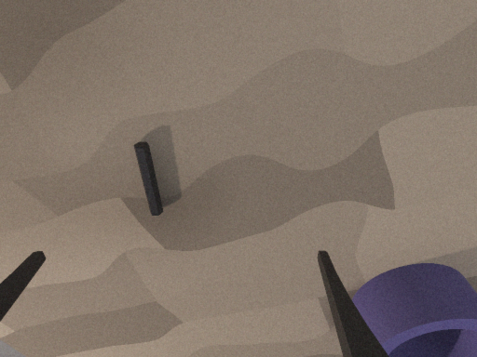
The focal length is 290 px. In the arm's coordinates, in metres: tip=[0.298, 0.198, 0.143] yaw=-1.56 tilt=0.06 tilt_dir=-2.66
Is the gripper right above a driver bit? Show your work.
Driver bit: at (148, 177)
Spot straight below the gripper: (200, 152)
Gap right in the image ≈ -0.033 m
Gap up in the image ≈ -0.012 m
Image right, in the arm's axes = (cos(yaw), sin(yaw)) = (cos(-1.56), sin(-1.56)) = (0.011, -1.000)
Image up, in the arm's axes = (-sin(yaw), cos(yaw)) = (1.000, 0.011)
Move = gap right × image right + gap up × image up = -0.033 × (0.011, -1.000) + (-0.012) × (1.000, 0.011) = (-0.012, 0.033) m
Goal = tip + move = (0.298, 0.198) + (-0.012, 0.033) = (0.286, 0.231) m
Length of the move = √((-0.012)² + 0.033²) = 0.035 m
Lined up (within 0.02 m)? 0.035 ≥ 0.02, so no
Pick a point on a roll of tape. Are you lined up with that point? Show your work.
Roll of tape: at (420, 310)
Spot straight below the gripper: (200, 152)
Gap right in the image ≈ 0.153 m
Gap up in the image ≈ -0.112 m
Image right, in the arm's axes = (cos(yaw), sin(yaw)) = (cos(-1.56), sin(-1.56)) = (0.011, -1.000)
Image up, in the arm's axes = (-sin(yaw), cos(yaw)) = (1.000, 0.011)
Move = gap right × image right + gap up × image up = 0.153 × (0.011, -1.000) + (-0.112) × (1.000, 0.011) = (-0.110, -0.154) m
Goal = tip + move = (0.298, 0.198) + (-0.110, -0.154) = (0.188, 0.044) m
Length of the move = √((-0.110)² + (-0.154)²) = 0.189 m
Lined up (within 0.02 m)? 0.189 ≥ 0.02, so no
